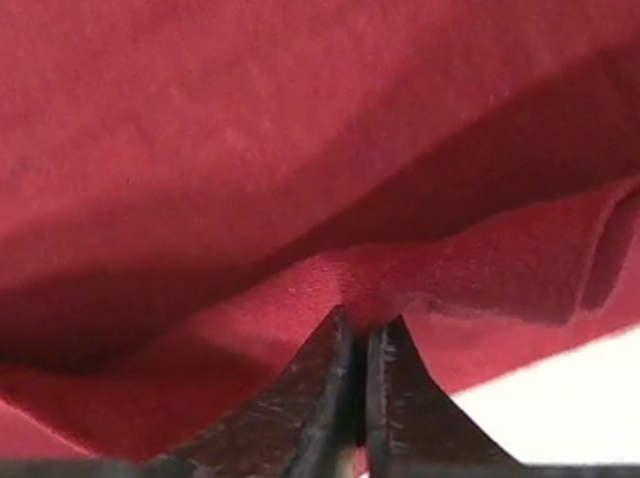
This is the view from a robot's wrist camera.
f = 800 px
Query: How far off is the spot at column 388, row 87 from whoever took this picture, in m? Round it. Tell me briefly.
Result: 0.18 meters.
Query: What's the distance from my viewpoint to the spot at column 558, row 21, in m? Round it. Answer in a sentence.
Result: The depth is 0.16 meters.
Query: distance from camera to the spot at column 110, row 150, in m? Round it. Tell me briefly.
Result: About 0.23 meters from the camera.
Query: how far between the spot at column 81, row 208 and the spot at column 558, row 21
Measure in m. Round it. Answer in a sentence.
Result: I get 0.15 meters.
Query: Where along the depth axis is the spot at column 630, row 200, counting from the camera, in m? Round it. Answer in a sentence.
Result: It's 0.16 meters away.
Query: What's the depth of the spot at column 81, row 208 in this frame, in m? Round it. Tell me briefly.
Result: 0.24 meters.
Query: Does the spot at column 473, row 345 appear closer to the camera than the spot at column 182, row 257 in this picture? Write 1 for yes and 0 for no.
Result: 1
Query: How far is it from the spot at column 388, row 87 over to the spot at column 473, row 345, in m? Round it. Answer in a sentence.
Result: My estimate is 0.07 meters.
